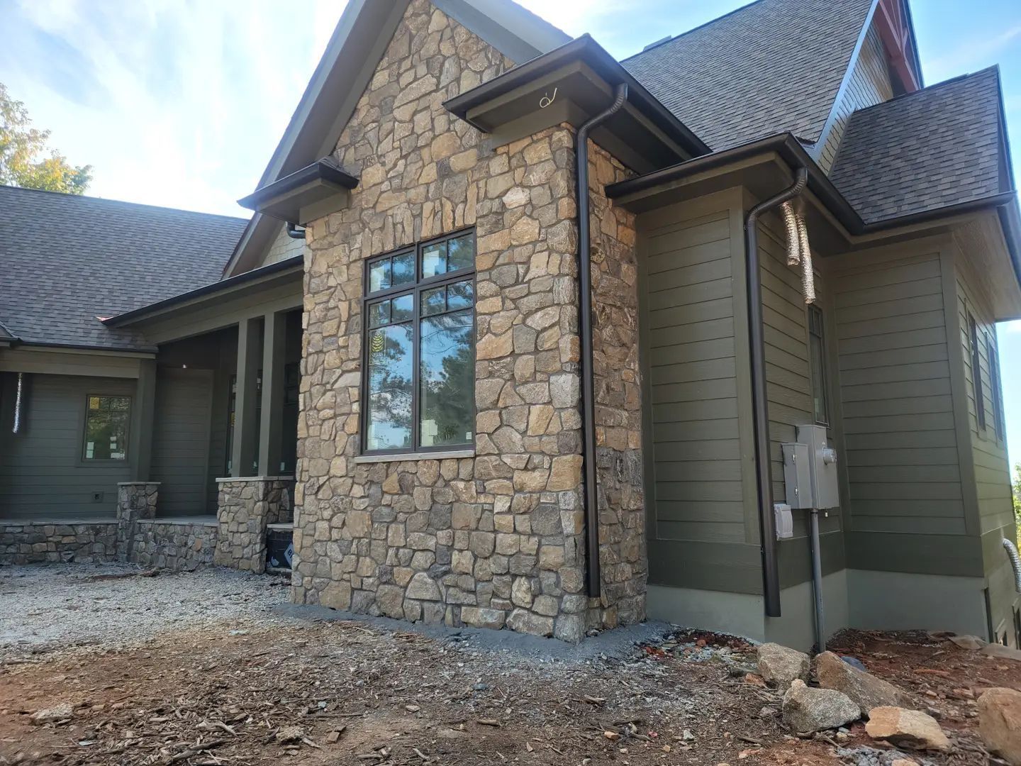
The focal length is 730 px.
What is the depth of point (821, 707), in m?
3.590
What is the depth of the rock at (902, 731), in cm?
334.8
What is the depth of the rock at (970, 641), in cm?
605.1
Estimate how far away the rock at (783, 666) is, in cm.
427.3
